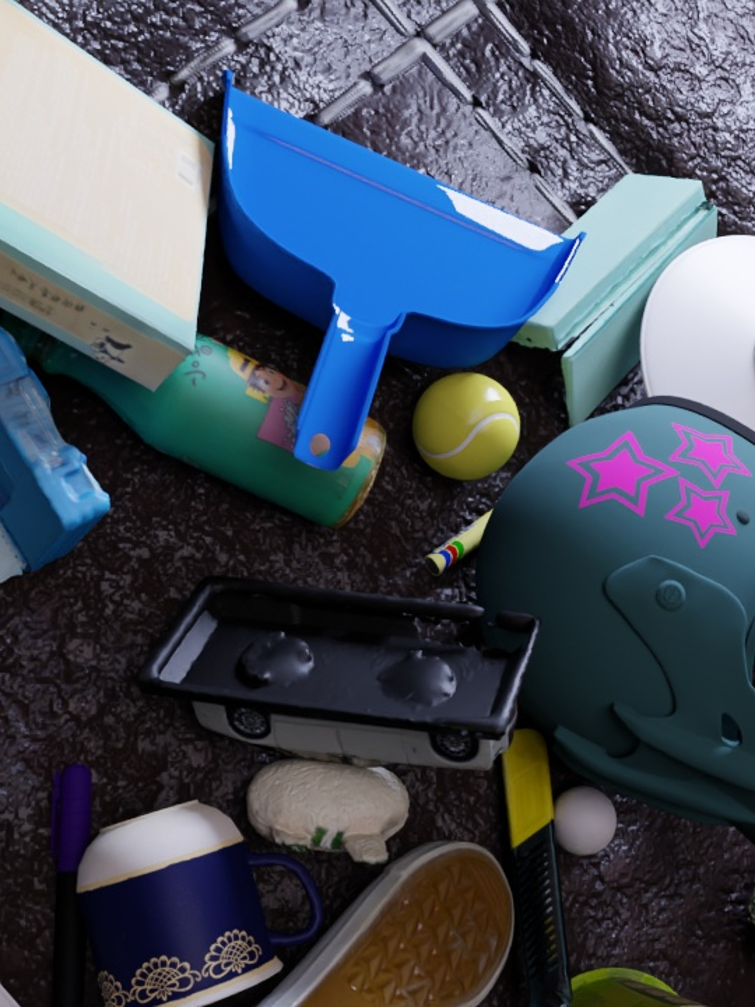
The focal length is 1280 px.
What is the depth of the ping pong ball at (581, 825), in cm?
76.6
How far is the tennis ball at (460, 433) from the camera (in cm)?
78.0
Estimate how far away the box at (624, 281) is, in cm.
88.0
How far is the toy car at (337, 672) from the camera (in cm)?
66.7
